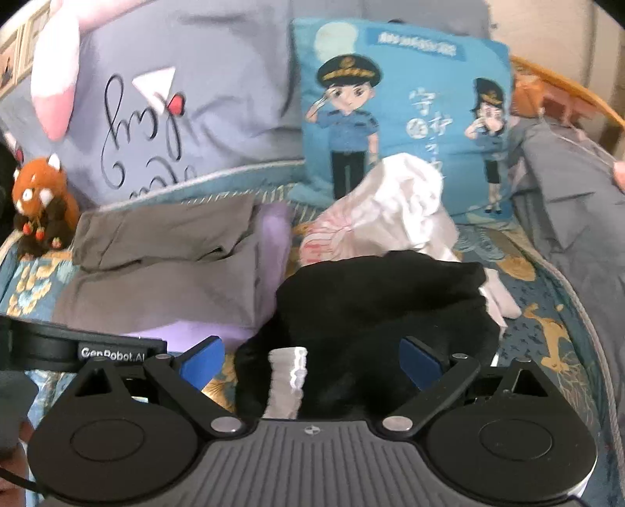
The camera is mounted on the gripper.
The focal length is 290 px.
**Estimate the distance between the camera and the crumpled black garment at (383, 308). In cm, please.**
24.3 cm

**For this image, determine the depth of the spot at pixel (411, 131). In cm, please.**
39.1 cm

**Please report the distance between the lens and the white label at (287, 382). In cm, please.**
23.3 cm

